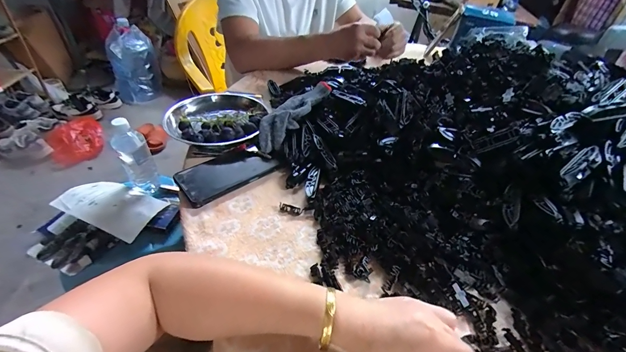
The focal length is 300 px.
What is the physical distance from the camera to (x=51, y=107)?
2.07m

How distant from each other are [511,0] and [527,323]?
8.363ft

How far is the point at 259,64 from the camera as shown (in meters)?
0.82

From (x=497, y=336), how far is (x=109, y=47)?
7.666 feet

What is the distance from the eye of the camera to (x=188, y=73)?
1.32 m

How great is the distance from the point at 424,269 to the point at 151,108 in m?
2.46

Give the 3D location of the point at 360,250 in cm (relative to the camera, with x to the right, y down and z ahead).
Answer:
(6.1, 9.6, 38.9)

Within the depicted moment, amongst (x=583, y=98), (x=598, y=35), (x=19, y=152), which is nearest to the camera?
(x=583, y=98)

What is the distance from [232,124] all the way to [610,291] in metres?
0.55

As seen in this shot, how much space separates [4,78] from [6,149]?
0.42m

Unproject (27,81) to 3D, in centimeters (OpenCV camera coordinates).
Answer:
(-179.1, -59.0, 191.6)

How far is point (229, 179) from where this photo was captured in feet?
1.53

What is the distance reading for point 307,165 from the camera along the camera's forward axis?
19.23 inches

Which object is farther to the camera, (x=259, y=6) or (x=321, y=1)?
(x=321, y=1)

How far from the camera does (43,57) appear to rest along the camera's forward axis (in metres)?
2.07

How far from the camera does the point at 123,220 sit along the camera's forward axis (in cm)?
69.3

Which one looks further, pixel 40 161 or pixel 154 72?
pixel 154 72

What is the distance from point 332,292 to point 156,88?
8.093 feet

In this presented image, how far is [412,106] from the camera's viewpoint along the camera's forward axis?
0.47m

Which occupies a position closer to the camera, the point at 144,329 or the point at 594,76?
the point at 144,329

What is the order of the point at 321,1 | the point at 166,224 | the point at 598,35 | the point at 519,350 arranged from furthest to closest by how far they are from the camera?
the point at 598,35 → the point at 321,1 → the point at 166,224 → the point at 519,350

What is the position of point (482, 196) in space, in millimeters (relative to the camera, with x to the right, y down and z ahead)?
(227, 28, 404)

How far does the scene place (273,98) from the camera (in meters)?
0.66
